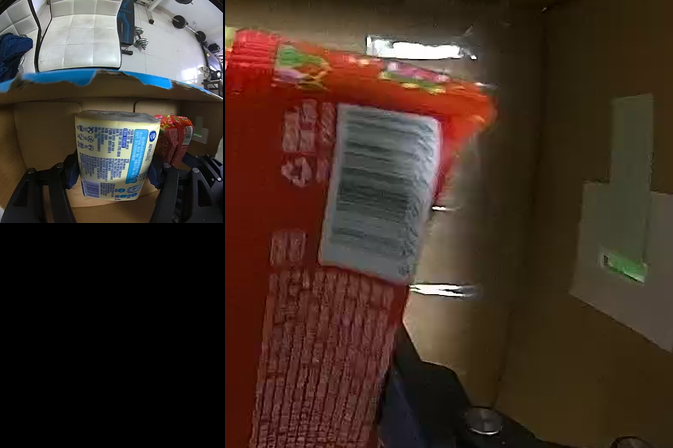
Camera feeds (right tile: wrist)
(1) Tell me the distance between the red tissue pack seen at (x=275, y=252) and the spot at (x=372, y=67). Use cm. Round it. Reply in plain English.
Solution: The Euclidean distance from the red tissue pack seen at (x=275, y=252) to the spot at (x=372, y=67) measures 3 centimetres.
(2) Check whether the distance from the camera to the spot at (x=423, y=408) is below 17 centimetres. (Y/N)
Solution: Y.
(3) Tell me how far into the scene the red tissue pack seen at (x=275, y=252) sits, measured from the camera. Use cm. Round it. Reply in plain English.
Solution: From where the picture was taken, the red tissue pack seen at (x=275, y=252) is about 8 centimetres away.
